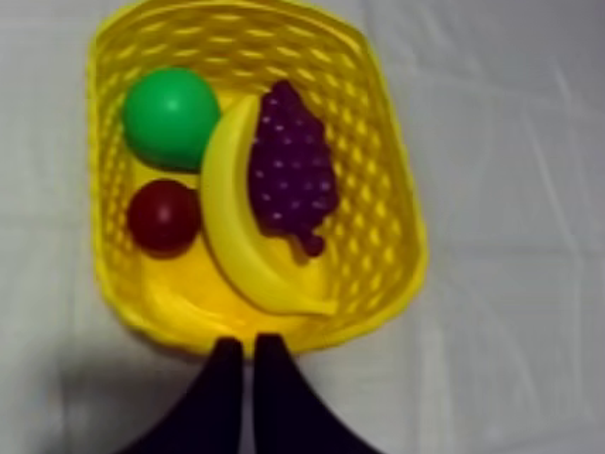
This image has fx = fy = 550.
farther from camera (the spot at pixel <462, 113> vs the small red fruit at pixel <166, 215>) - the spot at pixel <462, 113>
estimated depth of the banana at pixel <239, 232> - 0.334 meters
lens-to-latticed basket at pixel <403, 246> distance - 0.316 meters
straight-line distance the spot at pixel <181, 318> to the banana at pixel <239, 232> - 0.066 meters
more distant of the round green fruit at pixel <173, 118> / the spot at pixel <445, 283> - the spot at pixel <445, 283>
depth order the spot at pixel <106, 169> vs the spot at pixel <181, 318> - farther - the spot at pixel <181, 318>
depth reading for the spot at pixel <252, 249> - 0.335 meters
